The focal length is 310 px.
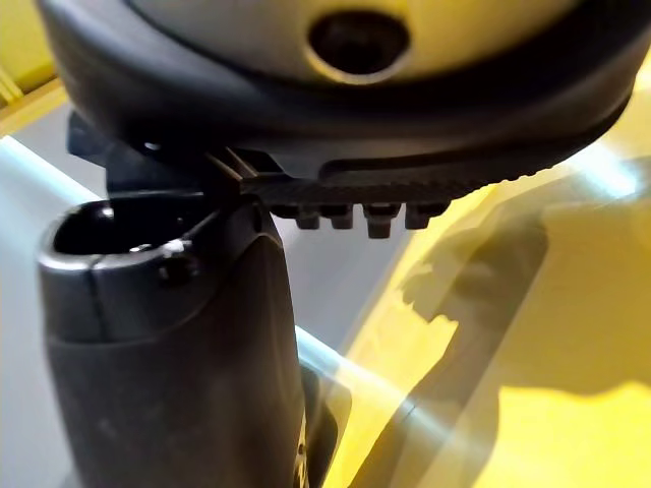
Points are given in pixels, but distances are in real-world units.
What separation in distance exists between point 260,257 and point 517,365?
58mm

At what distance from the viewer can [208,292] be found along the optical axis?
0.044 m

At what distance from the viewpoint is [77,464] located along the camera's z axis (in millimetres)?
46

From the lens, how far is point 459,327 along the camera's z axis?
0.077m

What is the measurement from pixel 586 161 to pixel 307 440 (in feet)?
0.361

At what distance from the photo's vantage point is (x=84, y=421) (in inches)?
1.70

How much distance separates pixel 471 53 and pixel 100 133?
0.056 m

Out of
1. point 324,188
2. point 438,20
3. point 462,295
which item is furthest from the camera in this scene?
point 462,295

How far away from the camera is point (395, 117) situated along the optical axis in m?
0.043

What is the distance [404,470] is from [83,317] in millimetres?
67

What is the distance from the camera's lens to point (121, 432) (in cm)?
4.3

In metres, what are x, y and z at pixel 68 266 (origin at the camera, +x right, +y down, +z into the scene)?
(-0.034, 0.002, 0.039)

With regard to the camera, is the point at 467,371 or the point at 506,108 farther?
the point at 467,371

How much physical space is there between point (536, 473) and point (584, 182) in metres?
0.074

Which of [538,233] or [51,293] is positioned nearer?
[51,293]

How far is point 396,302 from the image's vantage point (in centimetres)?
11.3

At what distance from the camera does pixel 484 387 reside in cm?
6.7

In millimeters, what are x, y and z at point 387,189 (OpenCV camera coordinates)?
(11, -11, 59)

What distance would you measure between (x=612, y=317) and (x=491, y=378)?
0.027 metres

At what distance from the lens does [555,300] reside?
0.223 feet

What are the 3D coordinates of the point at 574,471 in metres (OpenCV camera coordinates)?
(0.051, 0.047, 0.063)

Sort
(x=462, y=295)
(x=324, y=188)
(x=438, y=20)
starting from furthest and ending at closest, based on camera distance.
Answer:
1. (x=462, y=295)
2. (x=324, y=188)
3. (x=438, y=20)

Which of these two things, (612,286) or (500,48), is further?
(612,286)
